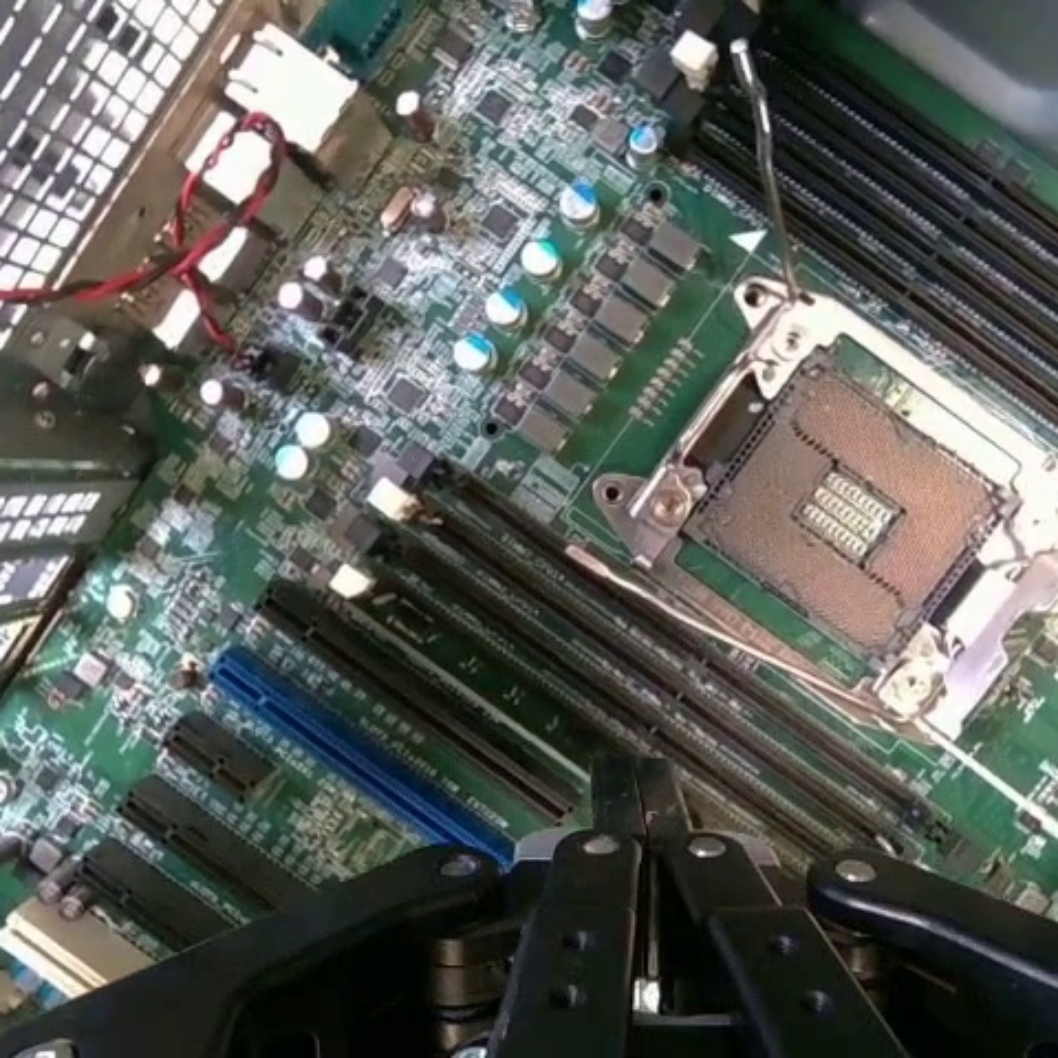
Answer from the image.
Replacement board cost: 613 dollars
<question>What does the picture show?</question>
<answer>A black gripper is held over a green computer motherboard with an open, empty processor socket.</answer>
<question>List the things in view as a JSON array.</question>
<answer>["motherboard", "processor socket", "metal socket lever", "memory slots", "blue expansion slot", "black expansion slots", "capacitors", "red and black twisted wire", "perforated metal case panel", "black gripper"]</answer>
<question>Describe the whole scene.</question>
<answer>A green motherboard sits inside a metal computer case, with an empty processor socket on the right and long black memory slots on either side of it. A blue expansion slot and several black ones are at the lower left, and a twisted red and black wire lies near the ports at the upper left. The black jaws of a gripper reach in from the bottom edge.</answer>
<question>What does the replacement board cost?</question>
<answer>The replacement board costs 613 dollars.</answer>
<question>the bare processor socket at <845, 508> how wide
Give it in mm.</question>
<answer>58 millimeters</answer>
